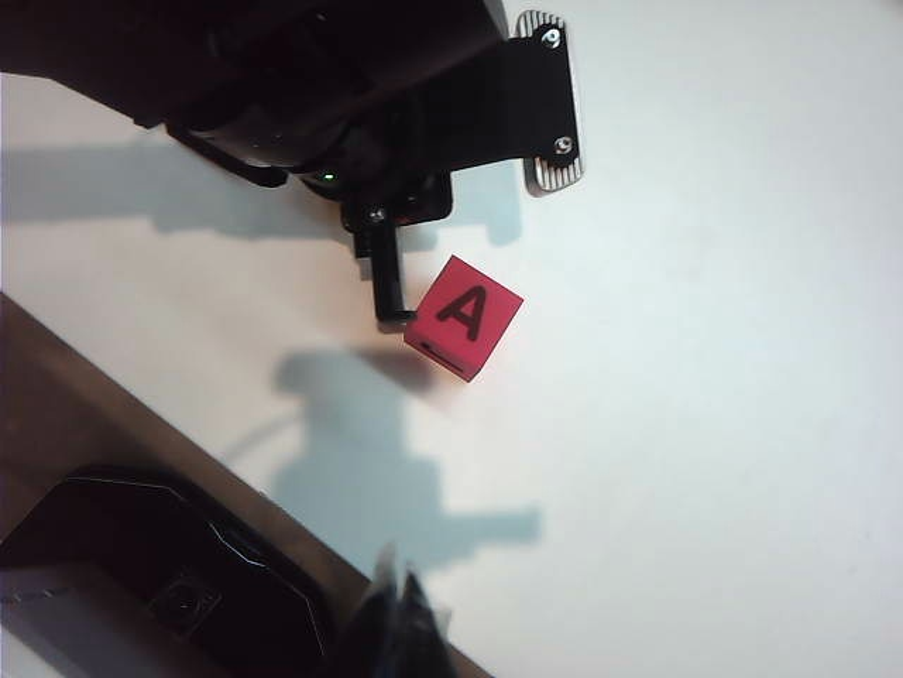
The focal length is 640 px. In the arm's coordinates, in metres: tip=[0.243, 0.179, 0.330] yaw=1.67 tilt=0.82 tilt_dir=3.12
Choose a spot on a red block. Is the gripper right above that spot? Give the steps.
Red block: pixel (466, 311)
Spot straight below the gripper: (384, 526)
Gap right in the picture ≈ 0.040 m
Gap up in the picture ≈ 0.121 m
Picture right, in the arm's axes = (cos(yaw), sin(yaw)) = (cos(1.67), sin(1.67)) = (-0.099, 0.995)
Picture up, in the arm's axes = (-sin(yaw), cos(yaw)) = (-0.995, -0.099)
Move = gap right · picture right + gap up · picture up = 0.040 · (-0.099, 0.995) + 0.121 · (-0.995, -0.099) = (-0.124, 0.028) m
Goal = tip + move = (0.243, 0.179) + (-0.124, 0.028) = (0.119, 0.207) m
Length of the move = √((-0.124)² + 0.028²) = 0.127 m
Lined up (within 0.02 m)? 0.127 ≥ 0.02, so no
